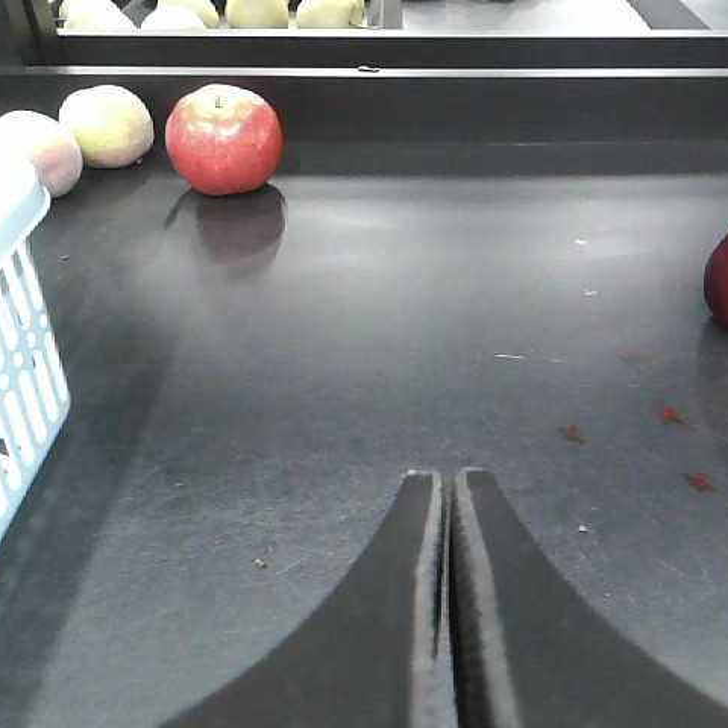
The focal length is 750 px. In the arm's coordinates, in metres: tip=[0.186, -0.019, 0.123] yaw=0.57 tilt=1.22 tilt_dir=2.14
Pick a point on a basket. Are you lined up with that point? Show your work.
Basket: at (12, 378)
Going straight down, the gripper lands: below the image
Offset right in the image ≈ -0.211 m
Offset up in the image ≈ 0.204 m
Image right, in the arm's axes = (cos(yaw), sin(yaw)) = (cos(0.57), sin(0.57)) = (0.842, 0.540)
Image up, in the arm's axes = (-sin(yaw), cos(yaw)) = (-0.540, 0.842)
Move = offset right × image right + offset up × image up = -0.211 × (0.842, 0.540) + 0.204 × (-0.540, 0.842) = (-0.288, 0.058) m
Target = tip + move = (0.186, -0.019) + (-0.288, 0.058) = (-0.102, 0.039) m
Length of the move = √((-0.288)² + 0.058²) = 0.294 m
Lined up (within 0.02 m)? 0.294 ≥ 0.02, so no
